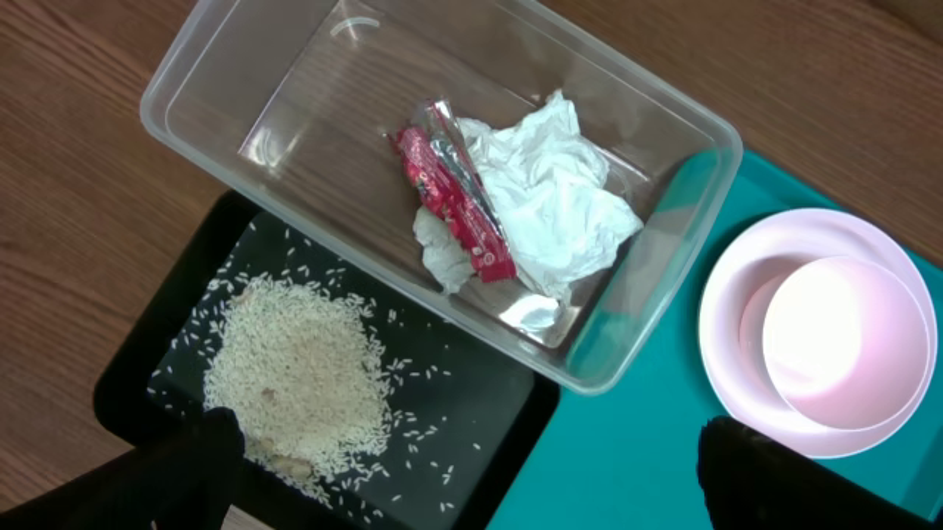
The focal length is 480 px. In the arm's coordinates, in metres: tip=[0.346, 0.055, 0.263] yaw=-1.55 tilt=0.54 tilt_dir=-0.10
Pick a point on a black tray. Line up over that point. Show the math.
Black tray: pixel (472, 398)
Going straight down, the gripper lands at: (445, 338)
Error right in the picture ≈ 0.021 m
Error up in the picture ≈ -0.045 m
Picture right, in the arm's axes = (cos(yaw), sin(yaw)) = (cos(-1.55), sin(-1.55)) = (0.021, -1.000)
Picture up, in the arm's axes = (-sin(yaw), cos(yaw)) = (1.000, 0.021)
Move = error right × picture right + error up × picture up = 0.021 × (0.021, -1.000) + (-0.045) × (1.000, 0.021) = (-0.045, -0.022) m
Target = tip + move = (0.346, 0.055) + (-0.045, -0.022) = (0.301, 0.033) m
Distance to move = √((-0.045)² + (-0.022)²) = 0.050 m
Lined up before moving (within 0.02 m)? 0.050 ≥ 0.02, so no
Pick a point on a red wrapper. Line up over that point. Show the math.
Red wrapper: pixel (458, 199)
Going straight down, the gripper lands at: (445, 338)
Error right in the picture ≈ 0.007 m
Error up in the picture ≈ 0.096 m
Picture right, in the arm's axes = (cos(yaw), sin(yaw)) = (cos(-1.55), sin(-1.55)) = (0.021, -1.000)
Picture up, in the arm's axes = (-sin(yaw), cos(yaw)) = (1.000, 0.021)
Move = error right × picture right + error up × picture up = 0.007 × (0.021, -1.000) + 0.096 × (1.000, 0.021) = (0.096, -0.005) m
Target = tip + move = (0.346, 0.055) + (0.096, -0.005) = (0.442, 0.050) m
Distance to move = √(0.096² + (-0.005)²) = 0.096 m
Lined up before moving (within 0.02 m)? 0.096 ≥ 0.02, so no
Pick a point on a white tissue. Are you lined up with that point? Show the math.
White tissue: pixel (553, 193)
Going straight down, the gripper lands at: (445, 338)
Error right in the picture ≈ 0.075 m
Error up in the picture ≈ 0.105 m
Picture right, in the arm's axes = (cos(yaw), sin(yaw)) = (cos(-1.55), sin(-1.55)) = (0.021, -1.000)
Picture up, in the arm's axes = (-sin(yaw), cos(yaw)) = (1.000, 0.021)
Move = error right × picture right + error up × picture up = 0.075 × (0.021, -1.000) + 0.105 × (1.000, 0.021) = (0.107, -0.073) m
Target = tip + move = (0.346, 0.055) + (0.107, -0.073) = (0.453, -0.018) m
Distance to move = √(0.107² + (-0.073)²) = 0.130 m
Lined up (within 0.02 m)? 0.130 ≥ 0.02, so no
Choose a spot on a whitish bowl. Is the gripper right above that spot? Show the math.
Whitish bowl: pixel (840, 339)
Going straight down, the gripper lands at: (445, 338)
Error right in the picture ≈ 0.309 m
Error up in the picture ≈ 0.002 m
Picture right, in the arm's axes = (cos(yaw), sin(yaw)) = (cos(-1.55), sin(-1.55)) = (0.021, -1.000)
Picture up, in the arm's axes = (-sin(yaw), cos(yaw)) = (1.000, 0.021)
Move = error right × picture right + error up × picture up = 0.309 × (0.021, -1.000) + 0.002 × (1.000, 0.021) = (0.008, -0.309) m
Target = tip + move = (0.346, 0.055) + (0.008, -0.309) = (0.354, -0.254) m
Distance to move = √(0.008² + (-0.309)²) = 0.309 m
Lined up (within 0.02 m)? 0.309 ≥ 0.02, so no
